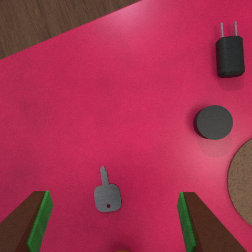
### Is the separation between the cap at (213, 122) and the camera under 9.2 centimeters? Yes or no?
No

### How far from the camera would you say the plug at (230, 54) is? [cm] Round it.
The depth is 21 centimeters.

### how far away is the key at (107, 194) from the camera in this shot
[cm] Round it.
23 centimeters, roughly.

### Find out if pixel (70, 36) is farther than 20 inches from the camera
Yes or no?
No

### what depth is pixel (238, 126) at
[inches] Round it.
Depth: 9 inches.

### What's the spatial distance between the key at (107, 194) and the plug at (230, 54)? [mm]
Best guess: 183 millimeters.

